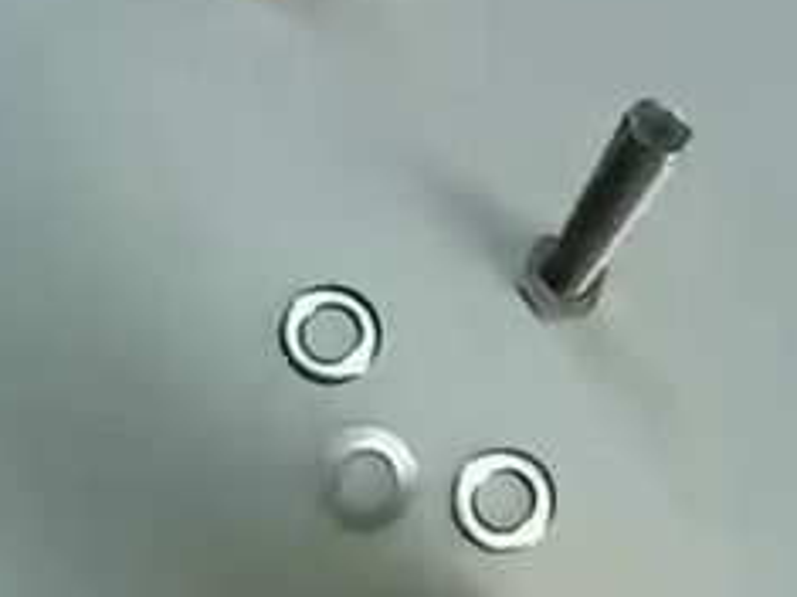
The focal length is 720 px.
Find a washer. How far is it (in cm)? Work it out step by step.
Location: (503, 463)
Edge pixels: (452, 500), (554, 500)
Span in pixels = 554 - 452 = 102 px
True span: about 1.9 cm
Distance = focal length * true span / span in pixels = 720 * 1.9 / 102 = 13.4 cm
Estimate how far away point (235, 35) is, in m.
0.16
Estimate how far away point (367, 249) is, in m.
0.14
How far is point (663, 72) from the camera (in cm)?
15.6
